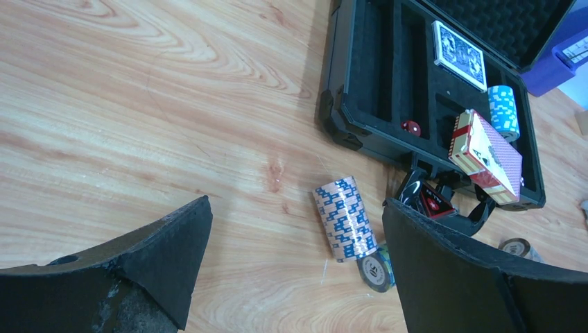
Let me know the depth of the point at (25, 67). Use meters. -> approx. 0.202 meters
Can you estimate how far the point at (274, 74) is from the point at (84, 166)? Use meters. -> approx. 0.183 meters
Estimate the true distance between the point at (222, 143) and the point at (46, 220). Use meters. -> approx. 0.128 meters
Tell me: the point at (274, 74) or the point at (46, 220), which is nearer the camera? -> the point at (46, 220)
Guess how far the point at (84, 166) is from the lens. Use meters. -> approx. 0.203 meters
Range to the point at (100, 307)? Use meters. -> approx. 0.065 meters
Between the point at (466, 279) and the point at (222, 143), which is nearer the lens? -> the point at (466, 279)
